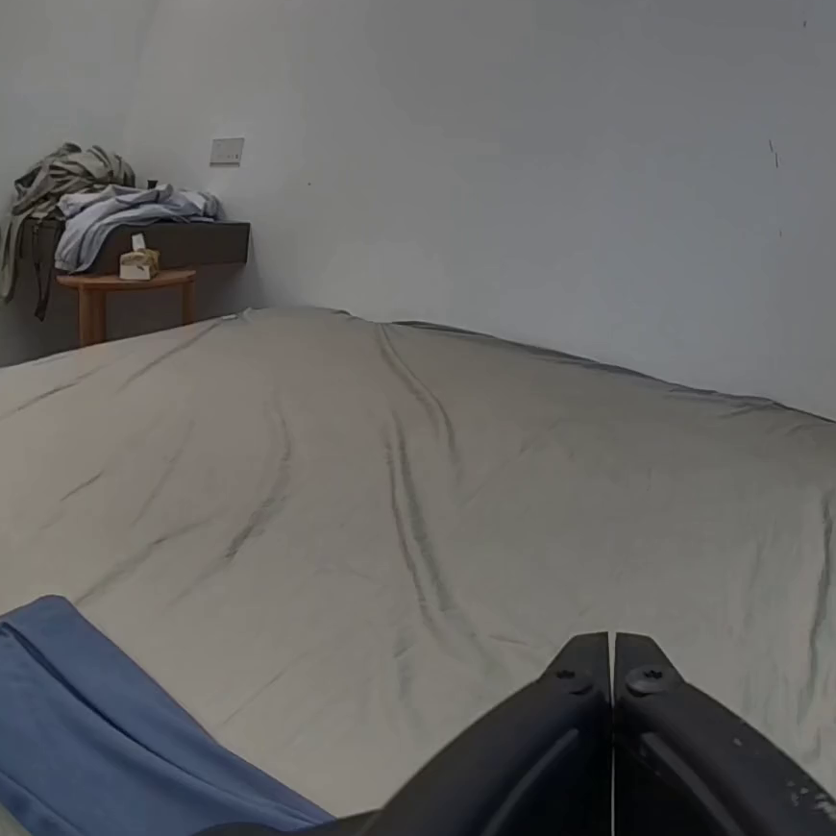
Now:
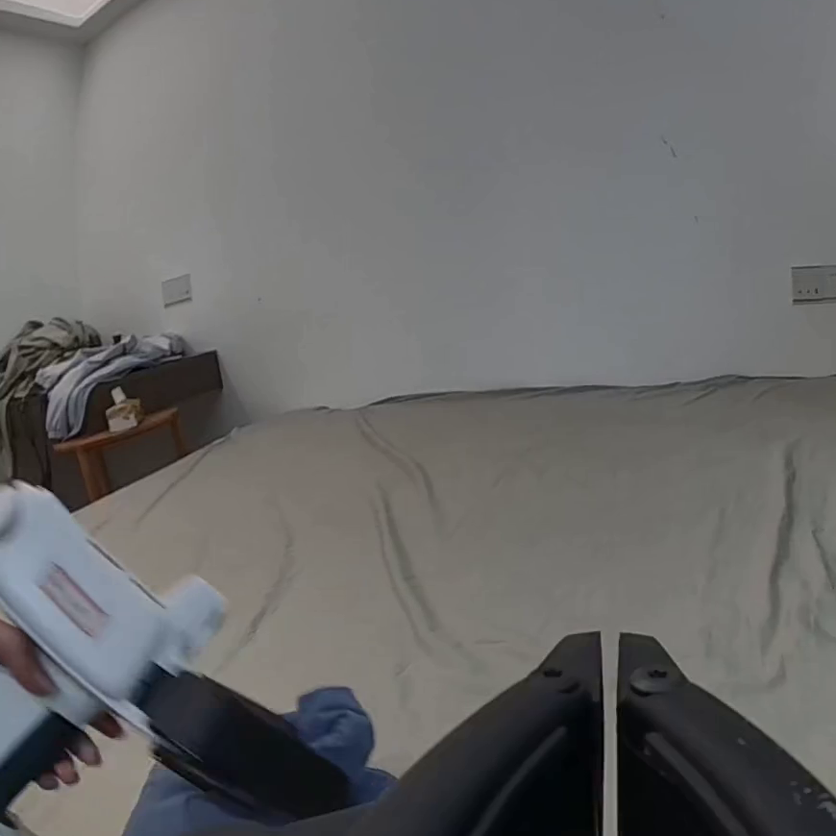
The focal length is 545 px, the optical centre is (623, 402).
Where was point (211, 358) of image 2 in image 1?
[243, 230]
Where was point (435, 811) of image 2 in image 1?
on the gripper
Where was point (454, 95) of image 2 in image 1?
[571, 37]
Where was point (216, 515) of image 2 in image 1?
[211, 400]
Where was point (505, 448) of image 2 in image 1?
[534, 412]
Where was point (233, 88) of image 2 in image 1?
out of view
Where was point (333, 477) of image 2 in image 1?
[346, 392]
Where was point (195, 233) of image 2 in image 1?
[262, 99]
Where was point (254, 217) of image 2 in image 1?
[328, 100]
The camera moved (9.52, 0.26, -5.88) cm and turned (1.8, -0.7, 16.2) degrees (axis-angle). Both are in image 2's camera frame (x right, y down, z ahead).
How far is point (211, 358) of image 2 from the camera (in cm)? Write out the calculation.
Match in image 1: (243, 230)
Lens distortion: too large to triangulate
Depth ~ 158.7 cm
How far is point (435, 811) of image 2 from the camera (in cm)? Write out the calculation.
Match in image 1: it moves with the camera, so can't triangulate
Depth ~ 5.2 cm
